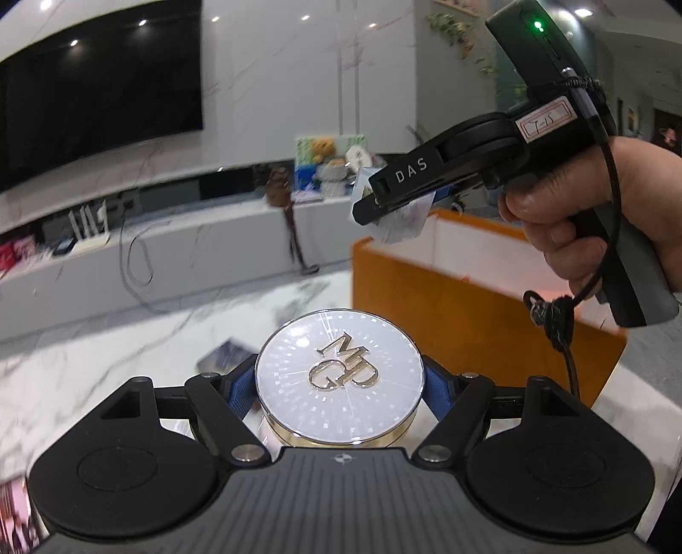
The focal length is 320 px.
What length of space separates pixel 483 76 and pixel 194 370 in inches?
93.99

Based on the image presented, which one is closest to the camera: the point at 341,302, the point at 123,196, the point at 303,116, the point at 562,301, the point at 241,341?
the point at 562,301

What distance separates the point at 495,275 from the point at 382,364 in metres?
0.397

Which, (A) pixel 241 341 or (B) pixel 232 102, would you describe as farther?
(B) pixel 232 102

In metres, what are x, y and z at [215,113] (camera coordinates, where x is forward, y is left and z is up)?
(1.238, 0.589, 0.797)

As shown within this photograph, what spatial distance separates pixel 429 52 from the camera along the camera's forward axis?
1.509 m

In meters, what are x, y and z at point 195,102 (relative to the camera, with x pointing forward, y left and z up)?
(1.092, 0.628, 0.778)

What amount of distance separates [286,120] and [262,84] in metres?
0.227

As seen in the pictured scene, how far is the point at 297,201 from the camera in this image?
4.647 ft

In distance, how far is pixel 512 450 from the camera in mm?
55

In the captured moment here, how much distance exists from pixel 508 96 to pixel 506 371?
2476 millimetres

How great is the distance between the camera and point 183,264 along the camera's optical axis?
4.036 feet

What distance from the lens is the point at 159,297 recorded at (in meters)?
1.232

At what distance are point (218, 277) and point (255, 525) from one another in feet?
4.567

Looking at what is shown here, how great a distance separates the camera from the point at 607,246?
0.346ft

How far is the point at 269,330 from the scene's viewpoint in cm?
40.4

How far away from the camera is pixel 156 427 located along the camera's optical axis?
6.2 centimetres

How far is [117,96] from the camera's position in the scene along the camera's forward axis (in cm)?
91.2

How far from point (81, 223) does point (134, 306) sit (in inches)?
19.12

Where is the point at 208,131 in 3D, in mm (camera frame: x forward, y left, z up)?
(1261, 626, 716)

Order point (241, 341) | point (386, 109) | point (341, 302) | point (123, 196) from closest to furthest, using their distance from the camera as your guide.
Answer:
1. point (241, 341)
2. point (341, 302)
3. point (123, 196)
4. point (386, 109)

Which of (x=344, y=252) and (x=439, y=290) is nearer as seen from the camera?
(x=439, y=290)
